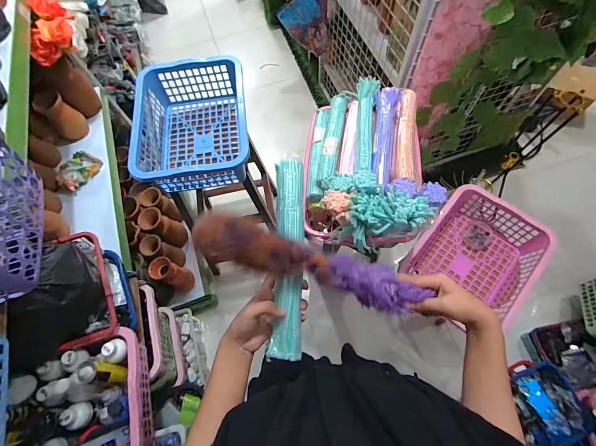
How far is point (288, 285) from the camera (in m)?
0.46
